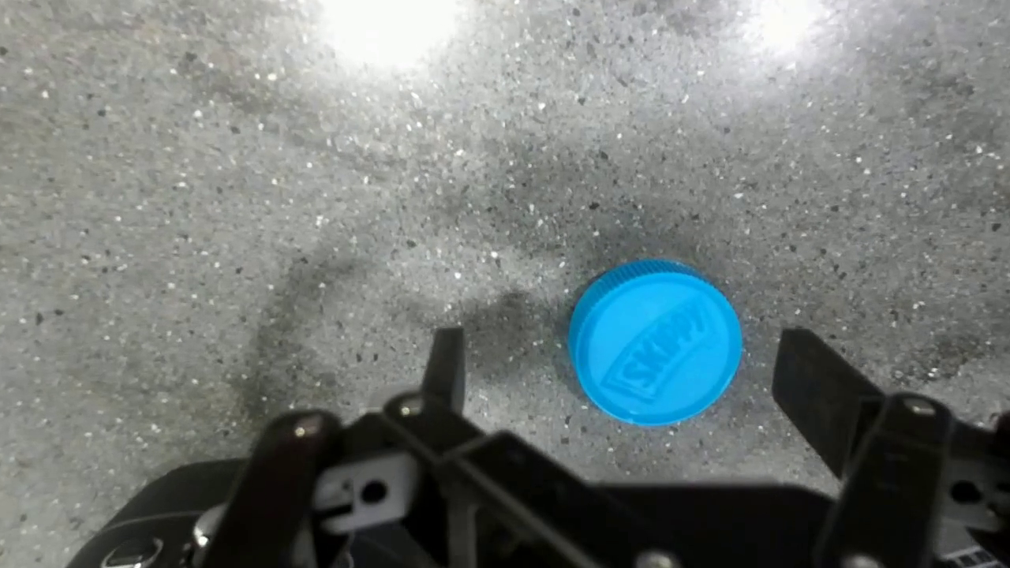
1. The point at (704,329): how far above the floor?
22 mm
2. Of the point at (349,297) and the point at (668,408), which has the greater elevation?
the point at (668,408)
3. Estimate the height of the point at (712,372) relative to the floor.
22 mm
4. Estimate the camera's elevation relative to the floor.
242 mm
